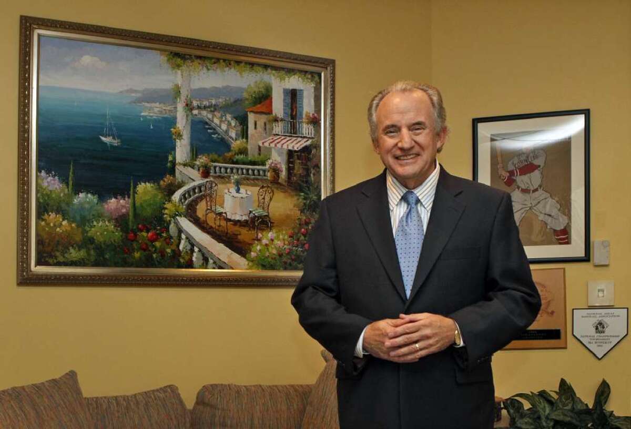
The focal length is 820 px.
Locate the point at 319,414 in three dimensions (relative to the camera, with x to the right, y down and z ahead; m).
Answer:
(0.02, 0.81, 3.32)

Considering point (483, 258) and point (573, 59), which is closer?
point (483, 258)

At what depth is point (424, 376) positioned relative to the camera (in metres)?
1.94

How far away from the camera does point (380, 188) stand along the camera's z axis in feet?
7.14

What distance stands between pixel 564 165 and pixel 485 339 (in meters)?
2.16

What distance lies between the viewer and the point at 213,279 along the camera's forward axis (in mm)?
3637

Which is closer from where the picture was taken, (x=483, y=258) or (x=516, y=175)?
(x=483, y=258)

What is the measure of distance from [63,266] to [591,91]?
2.50 meters

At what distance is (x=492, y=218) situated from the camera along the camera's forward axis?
205 cm

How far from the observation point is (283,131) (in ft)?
12.9

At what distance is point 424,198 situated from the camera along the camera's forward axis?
2107 millimetres

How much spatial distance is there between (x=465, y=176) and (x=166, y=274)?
1.59 m

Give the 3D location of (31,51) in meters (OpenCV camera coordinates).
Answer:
(-1.14, -0.66, 3.29)

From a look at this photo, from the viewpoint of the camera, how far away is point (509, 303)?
76.8 inches

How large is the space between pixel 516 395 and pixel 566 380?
284 mm

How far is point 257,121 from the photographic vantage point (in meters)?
3.85

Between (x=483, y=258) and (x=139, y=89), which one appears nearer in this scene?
(x=483, y=258)

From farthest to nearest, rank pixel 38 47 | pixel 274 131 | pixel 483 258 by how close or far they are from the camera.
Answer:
pixel 274 131
pixel 38 47
pixel 483 258

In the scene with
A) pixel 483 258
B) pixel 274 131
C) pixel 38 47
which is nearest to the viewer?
pixel 483 258

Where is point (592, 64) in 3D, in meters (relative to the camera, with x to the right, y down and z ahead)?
(1.30, -0.70, 3.82)

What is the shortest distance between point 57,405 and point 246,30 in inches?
75.3

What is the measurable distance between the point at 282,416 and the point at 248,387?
20 centimetres

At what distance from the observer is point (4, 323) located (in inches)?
125
